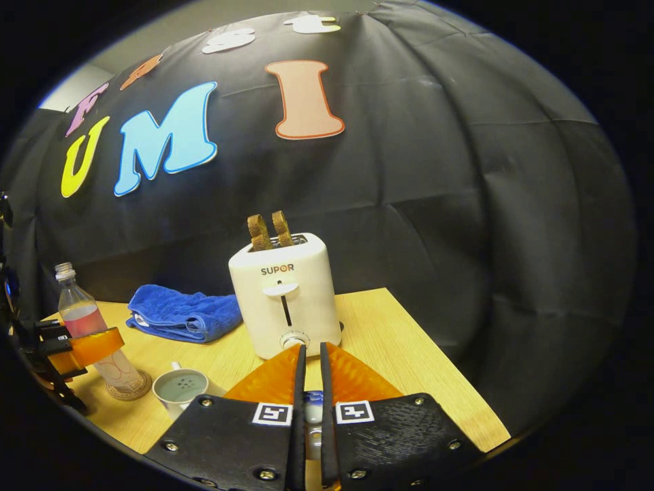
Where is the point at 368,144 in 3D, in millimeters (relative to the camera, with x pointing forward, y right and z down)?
(459, 101, -269)

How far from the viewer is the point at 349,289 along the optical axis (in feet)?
1.641

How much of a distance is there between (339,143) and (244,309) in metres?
0.432

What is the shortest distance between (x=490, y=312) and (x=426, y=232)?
239 millimetres

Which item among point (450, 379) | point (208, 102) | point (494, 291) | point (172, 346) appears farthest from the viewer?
point (208, 102)

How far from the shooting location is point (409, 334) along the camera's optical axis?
274 mm

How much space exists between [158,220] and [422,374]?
597 millimetres

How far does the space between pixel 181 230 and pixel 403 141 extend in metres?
0.560

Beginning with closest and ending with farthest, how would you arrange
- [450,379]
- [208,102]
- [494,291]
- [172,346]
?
[450,379] → [172,346] → [494,291] → [208,102]

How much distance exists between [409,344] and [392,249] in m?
0.274

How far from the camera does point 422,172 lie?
41.0 cm

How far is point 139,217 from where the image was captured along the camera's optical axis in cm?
38.9

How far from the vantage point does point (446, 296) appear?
0.415 meters

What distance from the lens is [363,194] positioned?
1.550ft

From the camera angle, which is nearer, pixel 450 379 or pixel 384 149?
pixel 450 379

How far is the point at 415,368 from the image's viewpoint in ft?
0.650

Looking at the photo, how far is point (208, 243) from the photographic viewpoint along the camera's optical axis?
435 millimetres

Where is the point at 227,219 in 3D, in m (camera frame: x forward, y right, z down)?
(0.434, -0.215, -0.066)

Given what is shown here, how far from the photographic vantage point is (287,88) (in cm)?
40.7

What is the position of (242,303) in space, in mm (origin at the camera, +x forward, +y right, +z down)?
(235, -99, 77)

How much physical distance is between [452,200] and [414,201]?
8.5 cm

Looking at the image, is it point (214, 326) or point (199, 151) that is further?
point (199, 151)

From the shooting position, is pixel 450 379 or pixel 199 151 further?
pixel 199 151
